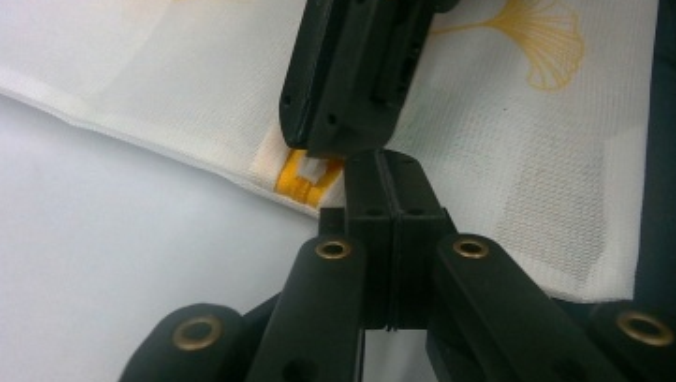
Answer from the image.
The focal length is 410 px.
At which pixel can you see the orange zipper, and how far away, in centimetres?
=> (306, 175), 12 centimetres
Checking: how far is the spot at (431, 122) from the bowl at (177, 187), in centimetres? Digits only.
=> Can't see any bowl.
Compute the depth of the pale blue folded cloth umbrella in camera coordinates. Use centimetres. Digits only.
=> Not found.
